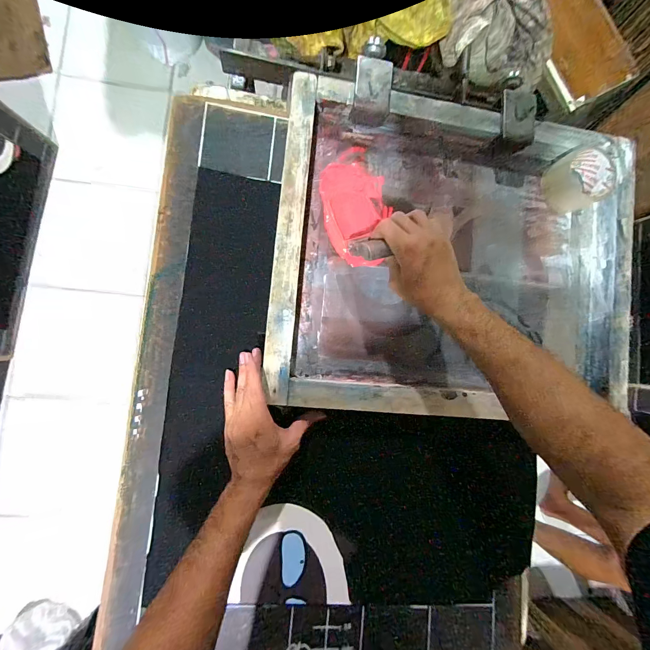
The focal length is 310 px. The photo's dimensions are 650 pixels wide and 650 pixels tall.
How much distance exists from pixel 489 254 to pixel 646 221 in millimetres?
1478

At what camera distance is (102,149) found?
1.200m

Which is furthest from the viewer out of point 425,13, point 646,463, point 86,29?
point 86,29

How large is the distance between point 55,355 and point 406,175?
58.49 inches

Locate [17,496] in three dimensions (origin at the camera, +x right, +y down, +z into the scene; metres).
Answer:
(-1.162, 0.648, 1.174)

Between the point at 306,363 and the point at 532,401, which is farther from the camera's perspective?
the point at 306,363

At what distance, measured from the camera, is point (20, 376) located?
116.1 cm

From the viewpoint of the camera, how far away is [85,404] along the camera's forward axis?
1.375 meters

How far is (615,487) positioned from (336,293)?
1.169 feet

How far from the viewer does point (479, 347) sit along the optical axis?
0.333 m

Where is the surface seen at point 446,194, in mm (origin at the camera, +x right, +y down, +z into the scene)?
(195, -209, 499)

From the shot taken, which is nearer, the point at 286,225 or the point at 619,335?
the point at 286,225

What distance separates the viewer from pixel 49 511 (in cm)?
126.3

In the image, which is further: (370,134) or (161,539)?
(370,134)

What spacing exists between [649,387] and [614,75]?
120.8cm

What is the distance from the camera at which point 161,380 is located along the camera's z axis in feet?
1.422

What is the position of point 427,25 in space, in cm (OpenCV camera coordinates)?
(15.9, -46.2, 48.1)

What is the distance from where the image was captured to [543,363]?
0.311 metres

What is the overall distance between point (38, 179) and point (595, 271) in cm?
163.5

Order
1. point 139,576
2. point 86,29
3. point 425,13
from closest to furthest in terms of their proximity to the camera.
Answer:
1. point 139,576
2. point 425,13
3. point 86,29

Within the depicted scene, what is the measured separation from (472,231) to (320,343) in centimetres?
30.5

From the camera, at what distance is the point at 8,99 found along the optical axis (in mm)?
1130

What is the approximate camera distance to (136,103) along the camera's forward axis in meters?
1.199
